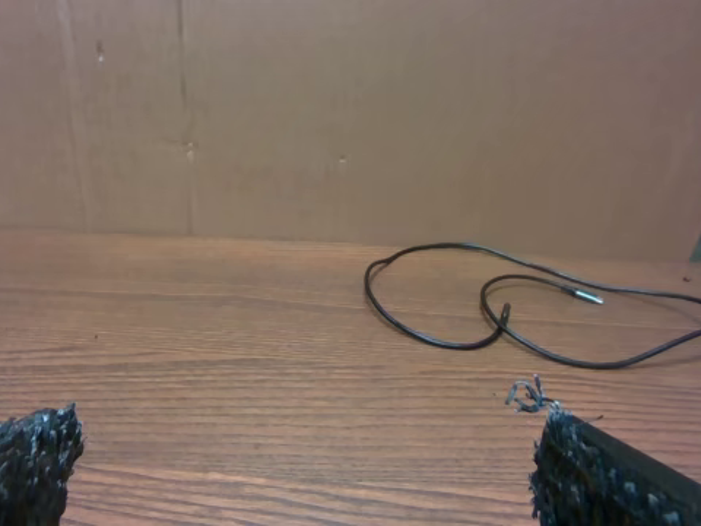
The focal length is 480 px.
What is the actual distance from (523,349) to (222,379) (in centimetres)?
27.0

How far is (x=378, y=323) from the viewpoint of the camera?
467mm

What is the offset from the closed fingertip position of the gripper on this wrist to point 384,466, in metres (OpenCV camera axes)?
(0.030, 0.098, 0.216)

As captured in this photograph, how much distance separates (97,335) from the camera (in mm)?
409

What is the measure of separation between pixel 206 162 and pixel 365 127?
0.203m

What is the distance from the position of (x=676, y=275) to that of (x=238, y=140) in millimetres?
571

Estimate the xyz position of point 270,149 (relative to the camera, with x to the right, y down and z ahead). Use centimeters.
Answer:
(-9.9, -14.0, 58.1)

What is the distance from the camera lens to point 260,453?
31.0cm

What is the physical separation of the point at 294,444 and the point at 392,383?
0.101 m

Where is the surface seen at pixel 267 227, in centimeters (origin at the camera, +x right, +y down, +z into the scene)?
(-11.0, -4.8, 62.4)

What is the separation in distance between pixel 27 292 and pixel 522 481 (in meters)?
0.482

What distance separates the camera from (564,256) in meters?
0.649

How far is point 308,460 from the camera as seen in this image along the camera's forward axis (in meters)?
0.308

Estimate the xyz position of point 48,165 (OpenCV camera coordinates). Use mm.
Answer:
(-389, -125, 577)

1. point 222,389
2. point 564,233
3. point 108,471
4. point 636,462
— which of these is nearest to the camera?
point 636,462

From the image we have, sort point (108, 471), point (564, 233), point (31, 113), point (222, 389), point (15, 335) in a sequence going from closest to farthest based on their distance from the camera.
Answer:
point (108, 471), point (222, 389), point (15, 335), point (31, 113), point (564, 233)

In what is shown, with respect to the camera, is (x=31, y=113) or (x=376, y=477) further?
(x=31, y=113)

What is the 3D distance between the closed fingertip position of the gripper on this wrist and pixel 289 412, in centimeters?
26.5

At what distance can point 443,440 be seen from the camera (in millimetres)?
336

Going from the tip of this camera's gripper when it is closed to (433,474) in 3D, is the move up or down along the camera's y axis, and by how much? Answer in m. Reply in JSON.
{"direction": "down", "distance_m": 0.101}

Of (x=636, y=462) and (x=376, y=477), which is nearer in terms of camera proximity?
(x=636, y=462)

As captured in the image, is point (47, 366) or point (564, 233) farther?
point (564, 233)

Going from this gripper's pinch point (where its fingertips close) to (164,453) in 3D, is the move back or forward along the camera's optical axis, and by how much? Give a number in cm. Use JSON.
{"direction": "forward", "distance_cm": 20.6}

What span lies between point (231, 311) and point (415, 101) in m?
0.324

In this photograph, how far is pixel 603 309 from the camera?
529 millimetres

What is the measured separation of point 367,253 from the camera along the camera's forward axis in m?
0.611

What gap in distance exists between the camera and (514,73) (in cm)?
55.6
